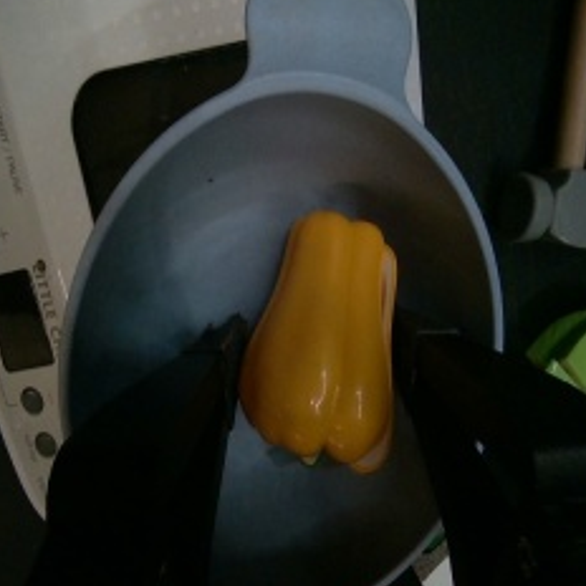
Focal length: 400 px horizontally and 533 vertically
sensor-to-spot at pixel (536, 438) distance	7 cm
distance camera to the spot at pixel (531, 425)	7 cm
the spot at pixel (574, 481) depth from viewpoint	7 cm
